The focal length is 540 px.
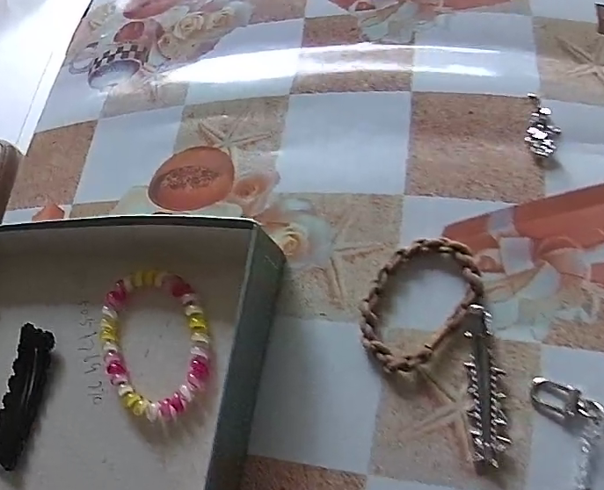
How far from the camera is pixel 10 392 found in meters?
0.265

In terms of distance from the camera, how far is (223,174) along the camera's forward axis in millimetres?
289

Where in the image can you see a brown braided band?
(418, 310)

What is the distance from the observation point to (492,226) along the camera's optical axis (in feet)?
0.768

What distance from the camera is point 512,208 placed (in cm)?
23.5

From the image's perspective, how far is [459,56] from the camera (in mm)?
276

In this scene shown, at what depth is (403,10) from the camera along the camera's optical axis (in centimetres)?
29.8

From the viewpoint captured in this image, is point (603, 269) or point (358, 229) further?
point (358, 229)

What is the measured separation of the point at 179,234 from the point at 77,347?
86 millimetres

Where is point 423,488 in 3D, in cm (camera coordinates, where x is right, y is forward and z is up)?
(5.0, 19.8, -9.6)

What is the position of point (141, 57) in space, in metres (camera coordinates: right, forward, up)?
(-0.106, 0.353, 0.136)

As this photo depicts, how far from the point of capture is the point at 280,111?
0.294m

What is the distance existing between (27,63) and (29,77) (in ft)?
0.261

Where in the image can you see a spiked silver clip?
(488, 407)

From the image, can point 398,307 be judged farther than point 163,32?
No

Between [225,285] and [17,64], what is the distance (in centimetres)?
157.8

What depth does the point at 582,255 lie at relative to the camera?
0.217m

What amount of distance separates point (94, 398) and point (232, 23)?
0.246m
